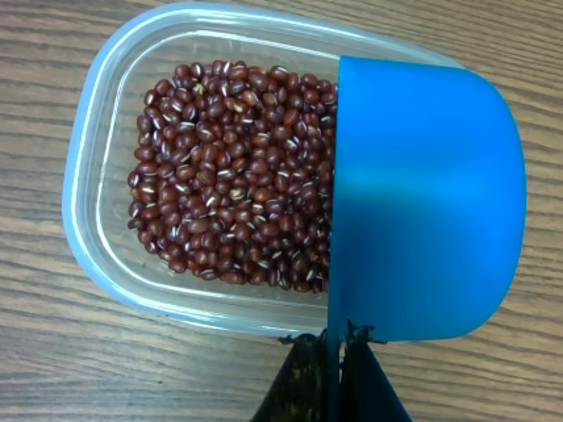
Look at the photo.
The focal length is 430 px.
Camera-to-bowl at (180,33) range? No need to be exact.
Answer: Roughly 0.16 meters.
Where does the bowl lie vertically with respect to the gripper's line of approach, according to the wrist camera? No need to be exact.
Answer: Up 0.06 meters.
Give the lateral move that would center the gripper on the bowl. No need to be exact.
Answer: Left 0.06 meters.
